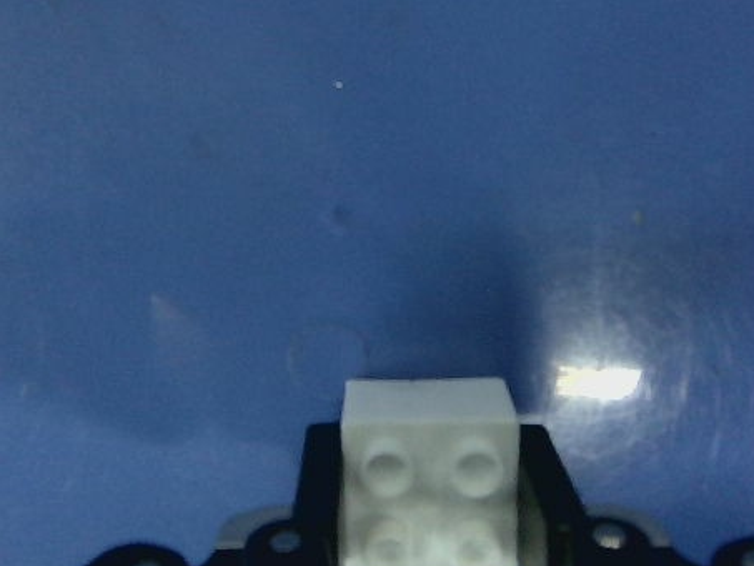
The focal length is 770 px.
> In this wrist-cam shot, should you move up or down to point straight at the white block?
Up.
